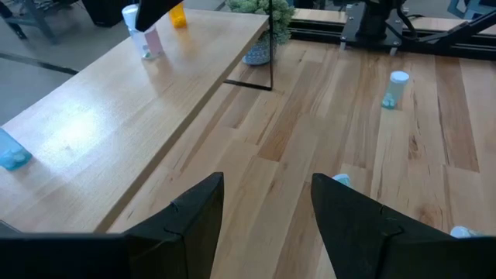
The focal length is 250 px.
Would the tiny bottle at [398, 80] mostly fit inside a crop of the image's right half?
Yes
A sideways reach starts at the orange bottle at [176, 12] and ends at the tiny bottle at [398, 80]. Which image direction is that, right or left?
Right
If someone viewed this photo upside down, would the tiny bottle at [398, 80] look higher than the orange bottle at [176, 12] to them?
Yes
